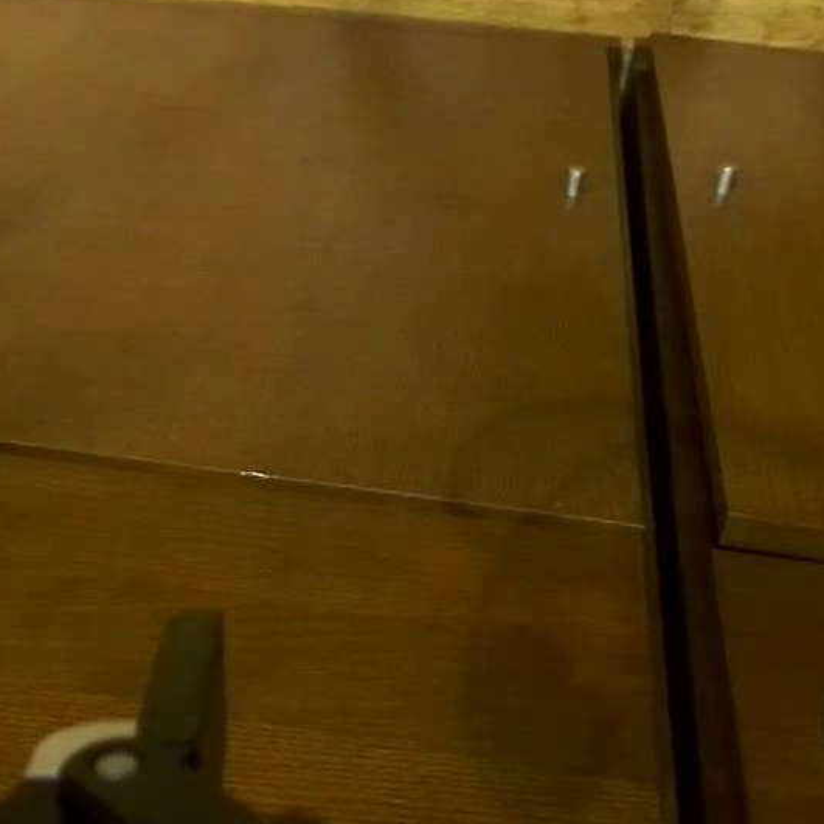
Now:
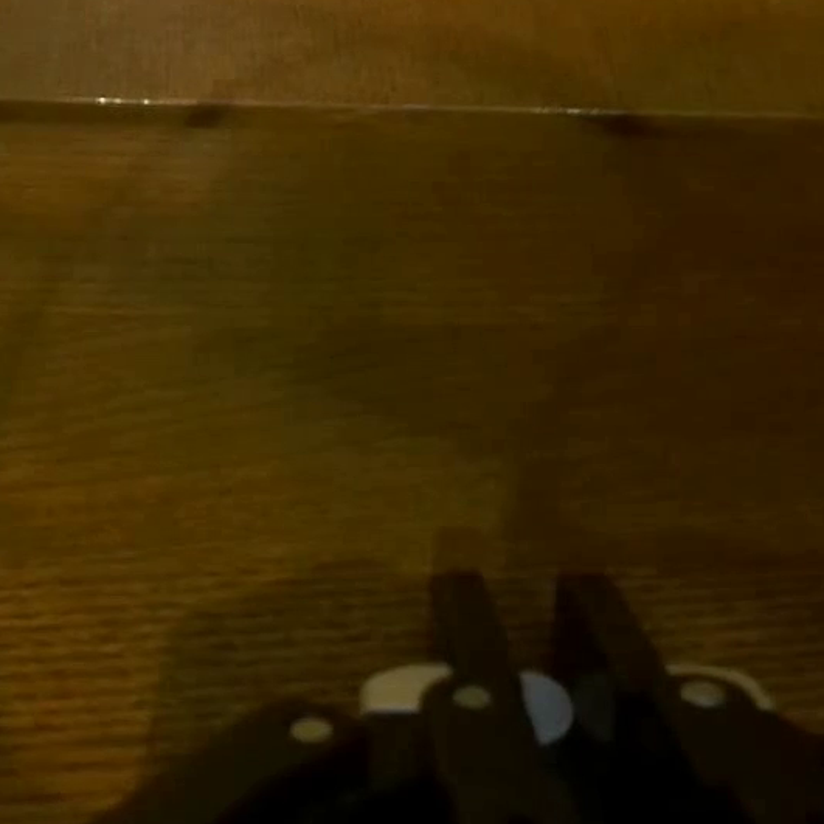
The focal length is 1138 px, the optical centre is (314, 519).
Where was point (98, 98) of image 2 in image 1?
[62, 447]
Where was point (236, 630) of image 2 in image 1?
[10, 711]
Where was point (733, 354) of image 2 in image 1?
[325, 622]
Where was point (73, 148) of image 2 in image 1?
[38, 472]
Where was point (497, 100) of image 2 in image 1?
[277, 471]
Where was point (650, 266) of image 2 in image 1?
[309, 571]
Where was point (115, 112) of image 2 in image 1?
[68, 455]
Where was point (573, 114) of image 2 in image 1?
[315, 483]
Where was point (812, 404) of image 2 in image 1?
[351, 652]
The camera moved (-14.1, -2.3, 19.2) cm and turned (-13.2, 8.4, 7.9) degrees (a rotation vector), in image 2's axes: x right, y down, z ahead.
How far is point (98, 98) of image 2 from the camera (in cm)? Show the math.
Match in image 1: (62, 447)
Lens distortion: small
Corrected for the turn = (62, 447) rotated by (13.2, -8.4, -7.9) degrees = (-162, 217)
Shift in x = -162 - 98 = -260 px
Pixels from centre = -162 - 314 = -476 px
Depth = (focal length × move right - pixels from centre × move ahead) / shift = (1138 × (-14.1) - (-476) × 19.2) / (-260) = (-16045.8 - (-9139.2)) / (-260) = -6906.6 / (-260) = 26.6 cm
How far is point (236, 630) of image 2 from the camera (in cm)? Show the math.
Match in image 1: (10, 711)
Lens distortion: small
Corrected for the turn = (10, 711) rotated by (13.2, -8.4, -7.9) degrees = (-158, 503)
Shift in x = -158 - 236 = -394 px
Pixels from centre = -158 - 314 = -472 px
Depth = (focal length × move right - pixels from centre × move ahead) / shift = (1138 × (-14.1) - (-472) × 19.2) / (-394) = (-16045.8 - (-9062.4)) / (-394) = -6983.4 / (-394) = 17.7 cm
